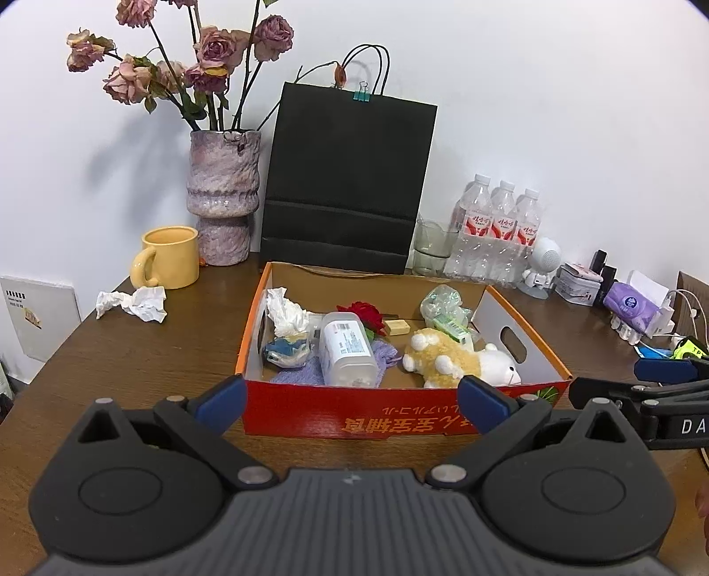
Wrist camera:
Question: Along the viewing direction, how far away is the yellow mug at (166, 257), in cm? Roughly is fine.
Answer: I'd say 44 centimetres.

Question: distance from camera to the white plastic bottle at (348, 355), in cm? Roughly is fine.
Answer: The camera is 29 centimetres from the white plastic bottle at (348, 355).

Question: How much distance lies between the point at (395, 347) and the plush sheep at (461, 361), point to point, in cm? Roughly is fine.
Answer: 12 centimetres or so.

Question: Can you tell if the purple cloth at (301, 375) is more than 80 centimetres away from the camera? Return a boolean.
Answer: false

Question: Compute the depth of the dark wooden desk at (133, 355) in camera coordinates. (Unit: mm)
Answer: Depth: 323 millimetres.

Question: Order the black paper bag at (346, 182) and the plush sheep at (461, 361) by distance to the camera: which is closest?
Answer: The plush sheep is the nearer one.

